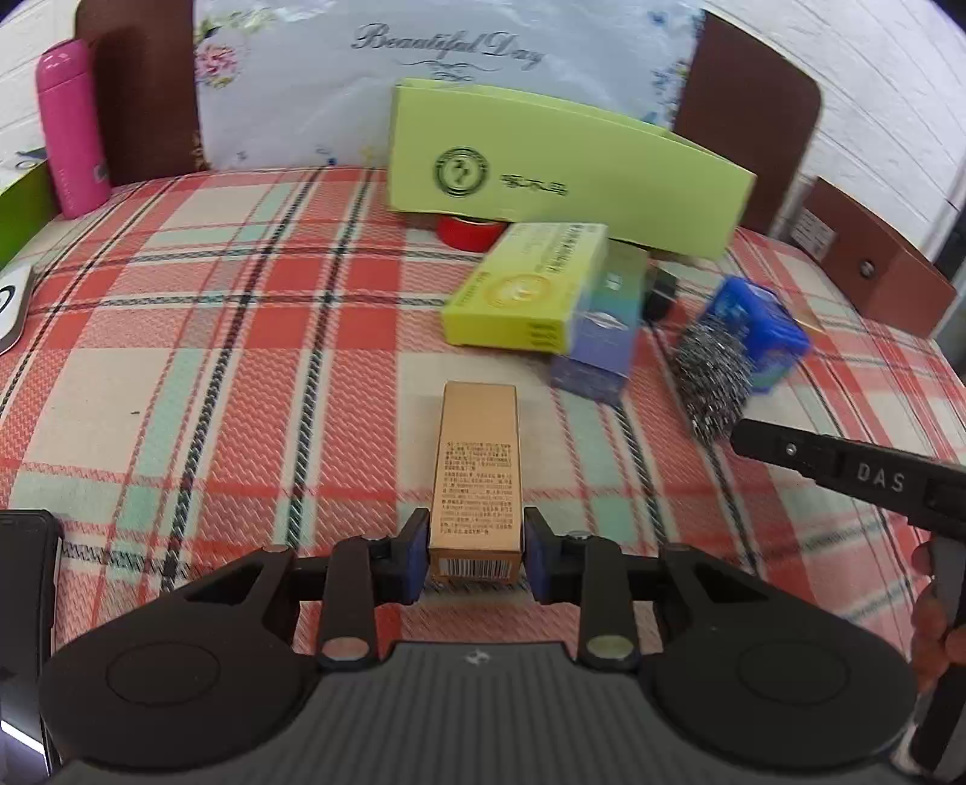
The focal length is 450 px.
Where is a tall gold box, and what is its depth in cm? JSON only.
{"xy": [476, 476], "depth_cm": 15.0}
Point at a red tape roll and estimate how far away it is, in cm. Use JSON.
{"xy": [471, 232], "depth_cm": 28.8}
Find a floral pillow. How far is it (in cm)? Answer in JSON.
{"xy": [435, 48], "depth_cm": 30.5}
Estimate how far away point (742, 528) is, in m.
0.191
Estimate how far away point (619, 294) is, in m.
0.253
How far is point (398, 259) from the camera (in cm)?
27.4
